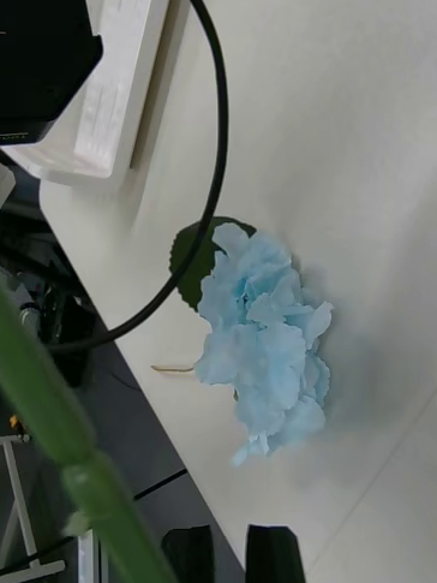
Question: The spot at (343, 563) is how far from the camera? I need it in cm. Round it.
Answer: Close to 31 cm.

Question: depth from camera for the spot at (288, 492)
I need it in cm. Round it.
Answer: Maybe 36 cm.

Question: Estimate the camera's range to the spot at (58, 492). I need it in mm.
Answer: The camera is 2702 mm from the spot at (58, 492).

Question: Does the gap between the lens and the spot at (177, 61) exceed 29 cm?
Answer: yes

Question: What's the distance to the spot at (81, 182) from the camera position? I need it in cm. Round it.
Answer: About 58 cm.

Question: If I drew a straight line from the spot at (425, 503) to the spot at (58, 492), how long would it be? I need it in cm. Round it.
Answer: 285 cm

